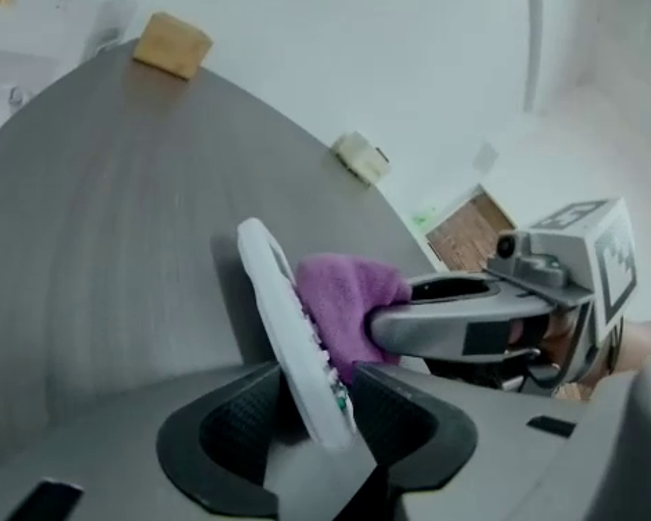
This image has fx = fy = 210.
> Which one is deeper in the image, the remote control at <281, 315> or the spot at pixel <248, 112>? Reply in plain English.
Farther: the spot at pixel <248, 112>
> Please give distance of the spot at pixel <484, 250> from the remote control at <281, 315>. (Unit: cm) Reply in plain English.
206.2 cm or so.
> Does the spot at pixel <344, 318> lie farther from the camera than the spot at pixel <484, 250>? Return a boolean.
false
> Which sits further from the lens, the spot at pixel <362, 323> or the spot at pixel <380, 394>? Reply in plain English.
the spot at pixel <362, 323>
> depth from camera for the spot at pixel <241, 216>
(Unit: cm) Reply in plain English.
It's 16.1 cm away.
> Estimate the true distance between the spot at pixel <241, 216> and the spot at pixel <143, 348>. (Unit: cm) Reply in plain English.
Looks like 12.1 cm.
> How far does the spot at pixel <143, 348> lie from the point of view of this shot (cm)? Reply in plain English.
Maybe 6.5 cm.
